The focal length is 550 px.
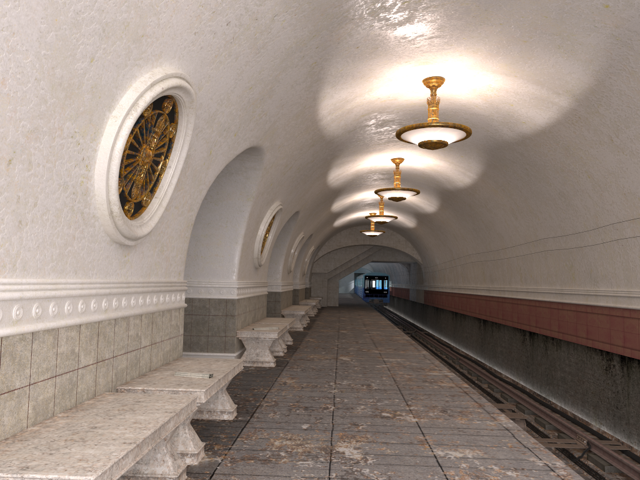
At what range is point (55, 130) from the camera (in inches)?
107

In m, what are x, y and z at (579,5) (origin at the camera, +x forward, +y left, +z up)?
(5.15, -2.41, 2.18)

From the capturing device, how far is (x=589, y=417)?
363 inches

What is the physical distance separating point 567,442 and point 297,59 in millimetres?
6409

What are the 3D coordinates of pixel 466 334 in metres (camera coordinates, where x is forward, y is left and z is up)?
(18.30, -4.84, -3.13)

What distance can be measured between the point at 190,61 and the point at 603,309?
7482mm

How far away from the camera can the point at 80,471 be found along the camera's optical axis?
2117 mm

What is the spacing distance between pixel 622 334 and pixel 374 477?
5989 mm

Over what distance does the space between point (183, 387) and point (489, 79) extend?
561 cm

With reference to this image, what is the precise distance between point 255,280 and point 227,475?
249 inches

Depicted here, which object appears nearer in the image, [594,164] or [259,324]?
[594,164]

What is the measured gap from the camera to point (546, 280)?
35.9ft

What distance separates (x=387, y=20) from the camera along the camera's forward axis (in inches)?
219

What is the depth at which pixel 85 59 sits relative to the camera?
2743mm

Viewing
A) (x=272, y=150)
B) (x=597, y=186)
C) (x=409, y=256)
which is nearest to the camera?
(x=272, y=150)

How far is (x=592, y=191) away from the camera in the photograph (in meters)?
8.14

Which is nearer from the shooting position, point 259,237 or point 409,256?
point 259,237

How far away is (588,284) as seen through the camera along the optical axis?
9.10 m

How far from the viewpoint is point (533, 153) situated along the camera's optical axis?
29.2 feet

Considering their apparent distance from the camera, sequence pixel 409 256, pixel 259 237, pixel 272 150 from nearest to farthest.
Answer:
pixel 272 150
pixel 259 237
pixel 409 256

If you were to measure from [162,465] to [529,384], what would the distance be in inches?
418

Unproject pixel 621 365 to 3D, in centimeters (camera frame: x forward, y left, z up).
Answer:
(820, -446, -186)
